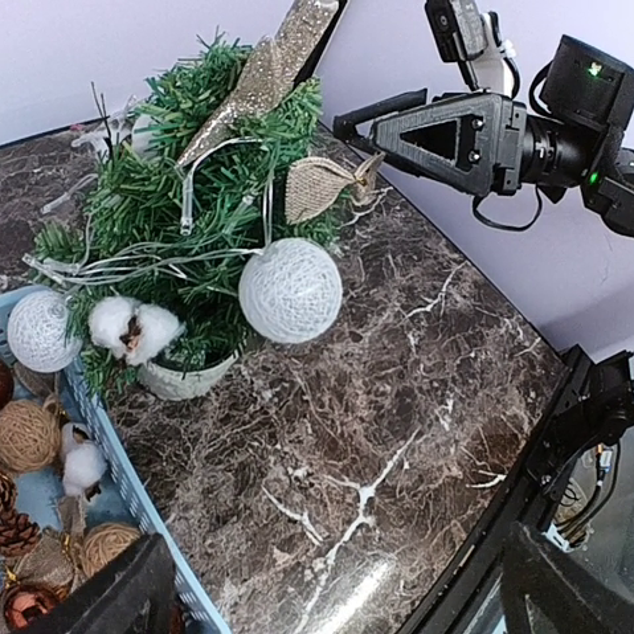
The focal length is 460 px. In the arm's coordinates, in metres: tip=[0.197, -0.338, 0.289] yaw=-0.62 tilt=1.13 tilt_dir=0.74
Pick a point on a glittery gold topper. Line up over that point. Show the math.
Glittery gold topper: pixel (275, 62)
Spot straight below the gripper: (205, 594)
Offset right in the image ≈ -0.037 m (measured in the arm's xy plane; from this camera angle, the point appears right of the landing spot)
Offset up in the image ≈ 0.168 m
Image right, in the arm's axes = (cos(yaw), sin(yaw)) = (cos(-0.62), sin(-0.62)) = (0.814, -0.581)
Image up, in the arm's axes = (-sin(yaw), cos(yaw)) = (0.581, 0.814)
Move = offset right * image right + offset up * image up = -0.037 * (0.814, -0.581) + 0.168 * (0.581, 0.814) = (0.067, 0.158) m
Target = tip + move = (0.197, -0.338) + (0.067, 0.158) = (0.264, -0.180) m
Distance to move = sqrt(0.067^2 + 0.158^2) = 0.172 m
Already lined up (within 0.02 m)? 0.172 >= 0.02, so no
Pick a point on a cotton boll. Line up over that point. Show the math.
Cotton boll: pixel (110, 317)
Spot straight below the gripper: (205, 594)
Offset right in the image ≈ -0.081 m
Offset up in the image ≈ 0.122 m
Image right, in the arm's axes = (cos(yaw), sin(yaw)) = (cos(-0.62), sin(-0.62)) = (0.814, -0.581)
Image up, in the arm's axes = (-sin(yaw), cos(yaw)) = (0.581, 0.814)
Move = offset right * image right + offset up * image up = -0.081 * (0.814, -0.581) + 0.122 * (0.581, 0.814) = (0.005, 0.146) m
Target = tip + move = (0.197, -0.338) + (0.005, 0.146) = (0.202, -0.192) m
Distance to move = sqrt(0.005^2 + 0.146^2) = 0.146 m
Already lined up (within 0.02 m)? 0.146 >= 0.02, so no
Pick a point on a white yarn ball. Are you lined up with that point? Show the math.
White yarn ball: pixel (290, 285)
Spot straight below the gripper: (205, 594)
Offset right in the image ≈ 0.000 m
Offset up in the image ≈ 0.123 m
Image right, in the arm's axes = (cos(yaw), sin(yaw)) = (cos(-0.62), sin(-0.62)) = (0.814, -0.581)
Image up, in the arm's axes = (-sin(yaw), cos(yaw)) = (0.581, 0.814)
Move = offset right * image right + offset up * image up = 0.000 * (0.814, -0.581) + 0.123 * (0.581, 0.814) = (0.071, 0.100) m
Target = tip + move = (0.197, -0.338) + (0.071, 0.100) = (0.268, -0.238) m
Distance to move = sqrt(0.071^2 + 0.100^2) = 0.123 m
Lined up (within 0.02 m)? 0.123 >= 0.02, so no
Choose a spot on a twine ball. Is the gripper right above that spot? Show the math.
Twine ball: pixel (25, 436)
Spot straight below the gripper: (205, 594)
Offset right in the image ≈ -0.138 m
Offset up in the image ≈ 0.086 m
Image right, in the arm's axes = (cos(yaw), sin(yaw)) = (cos(-0.62), sin(-0.62)) = (0.814, -0.581)
Image up, in the arm's axes = (-sin(yaw), cos(yaw)) = (0.581, 0.814)
Move = offset right * image right + offset up * image up = -0.138 * (0.814, -0.581) + 0.086 * (0.581, 0.814) = (-0.062, 0.150) m
Target = tip + move = (0.197, -0.338) + (-0.062, 0.150) = (0.135, -0.188) m
Distance to move = sqrt((-0.062)^2 + 0.150^2) = 0.162 m
Lined up (within 0.02 m)? 0.162 >= 0.02, so no
